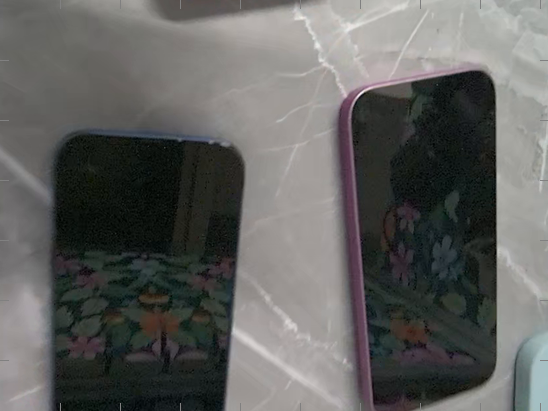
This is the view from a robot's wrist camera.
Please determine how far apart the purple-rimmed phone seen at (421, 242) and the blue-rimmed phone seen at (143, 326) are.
126 mm

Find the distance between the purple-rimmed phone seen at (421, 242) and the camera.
201 mm

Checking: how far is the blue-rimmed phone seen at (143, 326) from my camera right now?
174 mm

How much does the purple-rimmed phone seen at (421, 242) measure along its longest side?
147 mm

